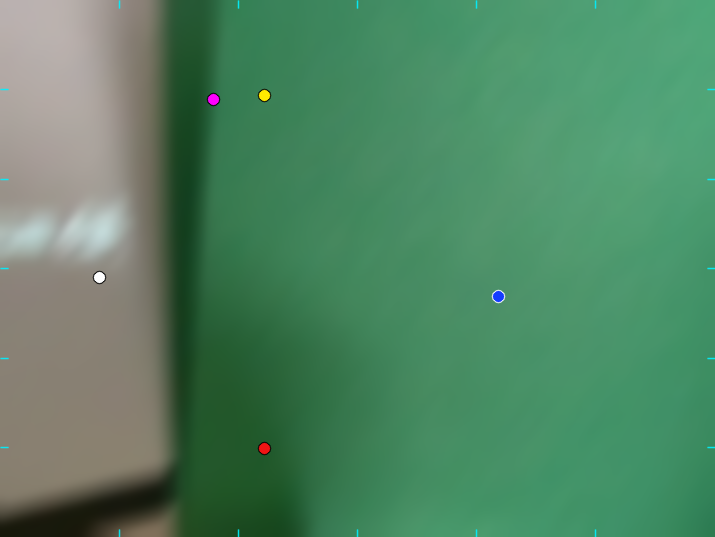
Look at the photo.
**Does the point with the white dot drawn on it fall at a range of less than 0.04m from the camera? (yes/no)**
no

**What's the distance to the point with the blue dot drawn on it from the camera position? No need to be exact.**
about 0.09m

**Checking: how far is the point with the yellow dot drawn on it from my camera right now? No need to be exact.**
about 0.08m

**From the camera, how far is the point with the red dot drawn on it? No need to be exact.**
about 0.09m

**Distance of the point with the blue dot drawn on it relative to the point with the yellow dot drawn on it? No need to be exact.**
about 0.03m

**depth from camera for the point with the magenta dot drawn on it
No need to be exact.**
about 0.08m

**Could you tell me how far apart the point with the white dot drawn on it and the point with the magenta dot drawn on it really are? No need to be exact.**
about 0.02m

